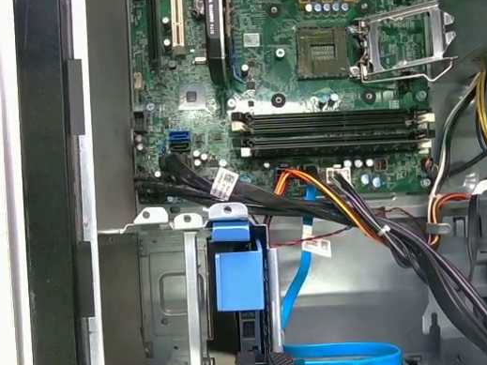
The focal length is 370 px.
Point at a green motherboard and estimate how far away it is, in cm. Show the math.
Location: (291, 48)
Edge pixels: (132, 95), (427, 95)
Size in the image = 427 - 132 = 295 px
True size ≈ 24.1 cm
Distance = focal length × true size / size in the image = 370 × 24.1 / 295 = 30.2 cm
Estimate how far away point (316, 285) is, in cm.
32.4
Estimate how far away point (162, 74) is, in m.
0.30
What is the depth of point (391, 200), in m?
0.31
